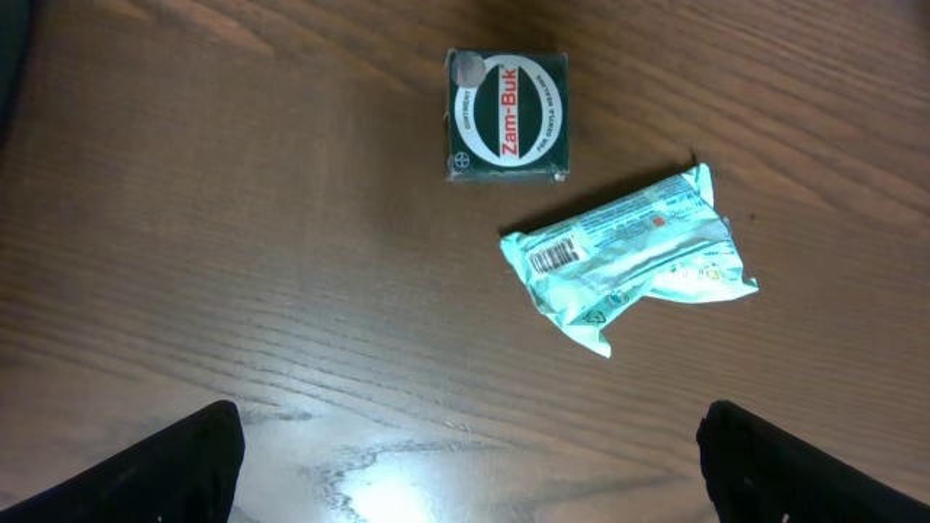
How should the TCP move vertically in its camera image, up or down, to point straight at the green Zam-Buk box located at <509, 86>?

up

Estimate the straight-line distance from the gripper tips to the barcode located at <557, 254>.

16 centimetres

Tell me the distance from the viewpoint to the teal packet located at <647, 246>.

24 centimetres

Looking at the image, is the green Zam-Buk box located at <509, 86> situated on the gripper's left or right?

right

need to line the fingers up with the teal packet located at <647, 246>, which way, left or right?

right

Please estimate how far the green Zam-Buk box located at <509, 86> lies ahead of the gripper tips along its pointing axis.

18 centimetres

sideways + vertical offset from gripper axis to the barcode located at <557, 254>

right by 5 centimetres, then down by 3 centimetres

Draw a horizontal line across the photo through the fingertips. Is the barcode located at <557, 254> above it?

yes

